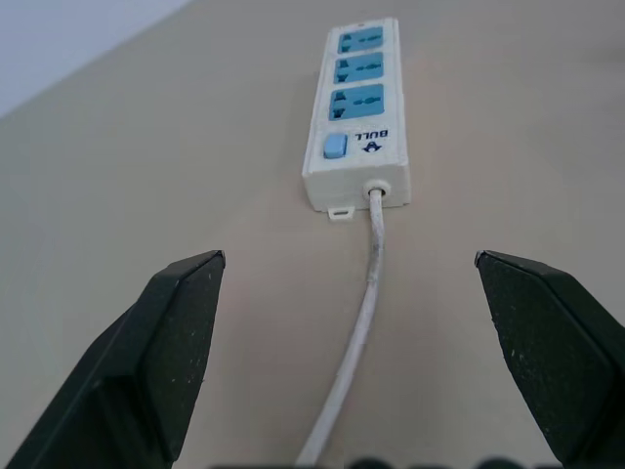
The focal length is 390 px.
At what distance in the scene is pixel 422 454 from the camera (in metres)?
0.131

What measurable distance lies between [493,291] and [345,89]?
17.9cm

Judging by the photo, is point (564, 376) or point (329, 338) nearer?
point (564, 376)

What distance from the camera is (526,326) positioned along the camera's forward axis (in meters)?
0.080

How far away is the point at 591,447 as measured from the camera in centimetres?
6.3

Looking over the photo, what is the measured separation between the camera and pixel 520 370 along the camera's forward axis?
8.3cm

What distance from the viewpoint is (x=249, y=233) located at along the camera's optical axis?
0.223 metres

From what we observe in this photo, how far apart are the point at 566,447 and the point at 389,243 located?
0.436 ft

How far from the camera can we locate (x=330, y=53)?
10.68 inches

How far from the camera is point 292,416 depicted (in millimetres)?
153

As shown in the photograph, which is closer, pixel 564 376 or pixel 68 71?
pixel 564 376

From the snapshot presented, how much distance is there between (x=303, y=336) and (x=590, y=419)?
0.121m

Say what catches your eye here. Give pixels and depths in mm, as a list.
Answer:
- power strip (357, 108): 221 mm

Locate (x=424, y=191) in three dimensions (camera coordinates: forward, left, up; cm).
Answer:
(21.2, -6.1, 2.4)

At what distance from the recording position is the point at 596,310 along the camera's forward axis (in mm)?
66

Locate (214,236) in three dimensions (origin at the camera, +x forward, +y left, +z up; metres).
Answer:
(0.229, 0.058, -0.001)

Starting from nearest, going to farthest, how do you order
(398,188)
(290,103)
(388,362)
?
(388,362) → (398,188) → (290,103)
